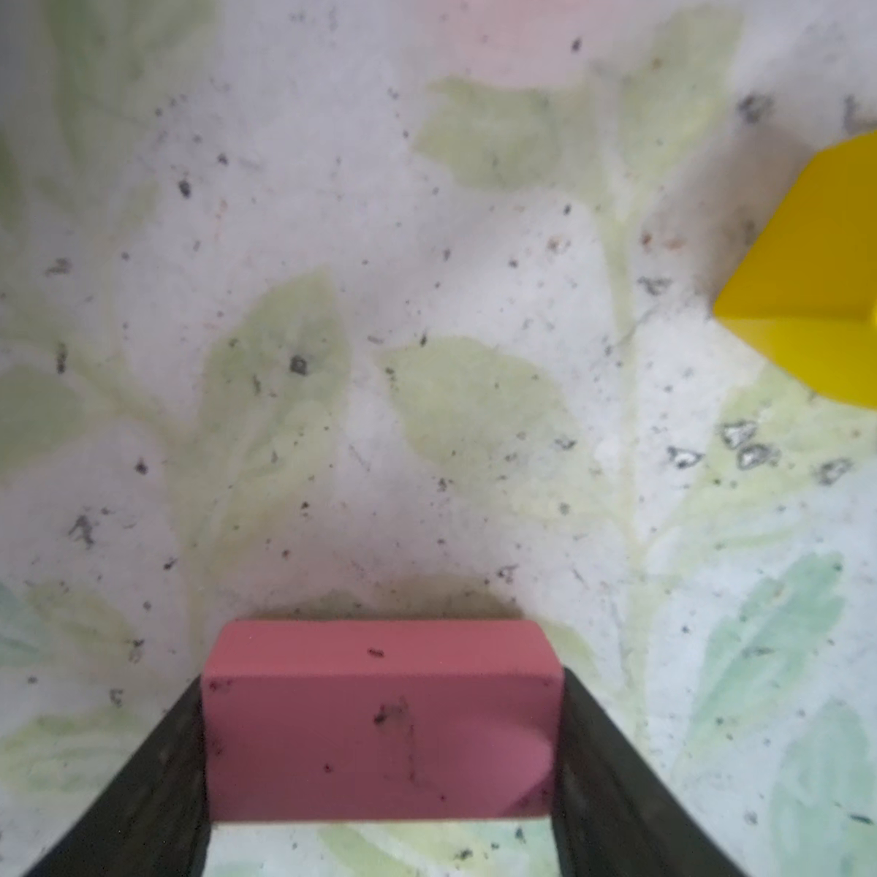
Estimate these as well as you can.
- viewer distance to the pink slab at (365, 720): 8 cm.
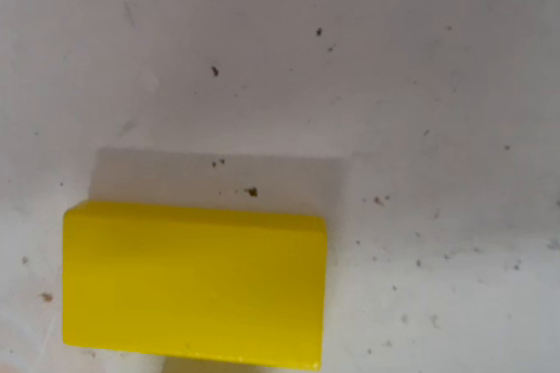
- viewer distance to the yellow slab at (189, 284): 13 cm.
